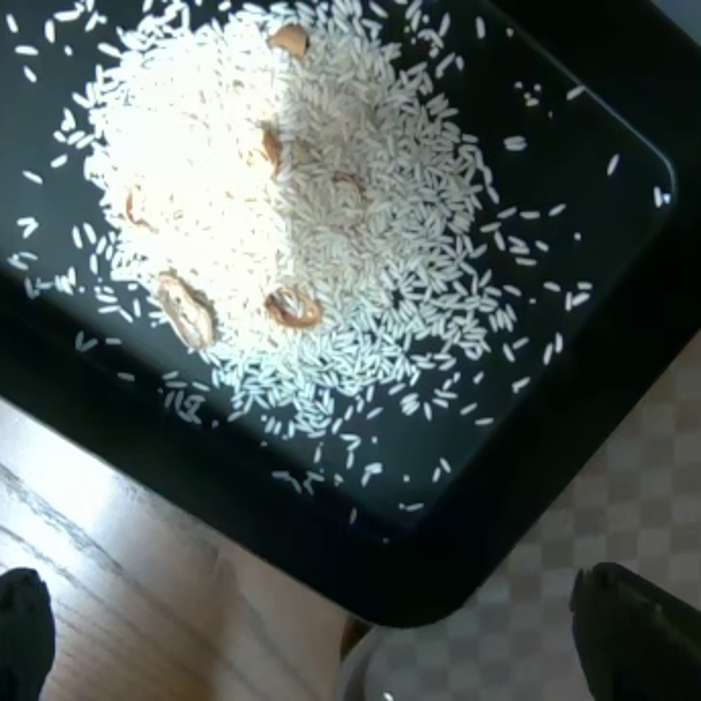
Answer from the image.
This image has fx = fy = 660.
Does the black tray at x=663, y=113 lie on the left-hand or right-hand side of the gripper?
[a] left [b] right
[b] right
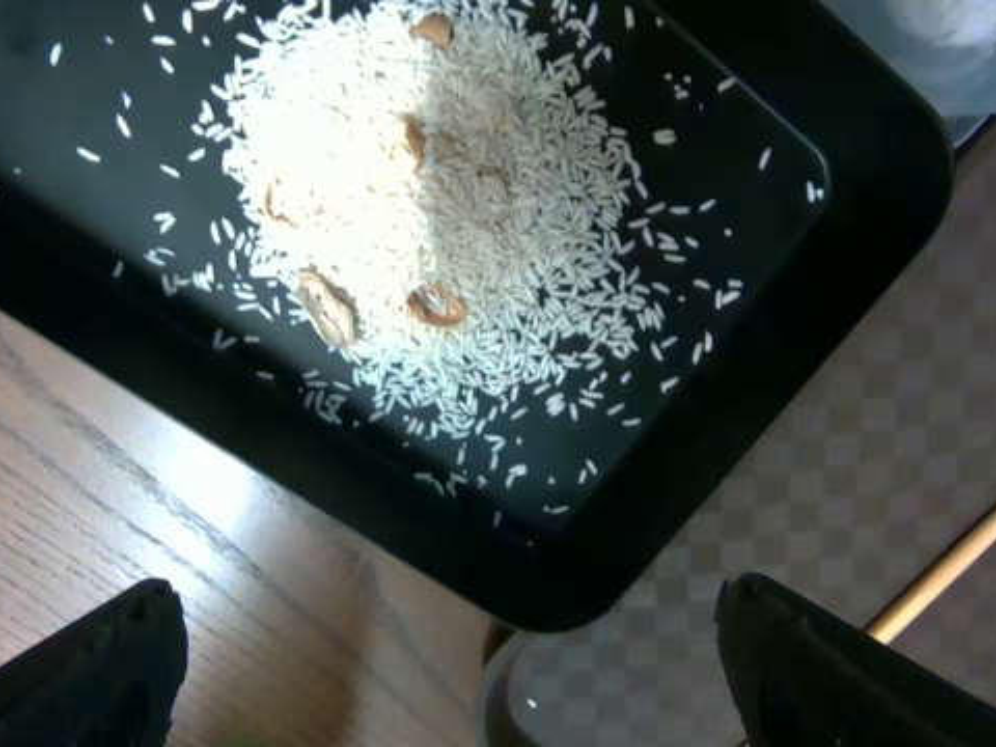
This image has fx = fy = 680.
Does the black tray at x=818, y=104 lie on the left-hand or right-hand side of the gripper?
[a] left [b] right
[b] right
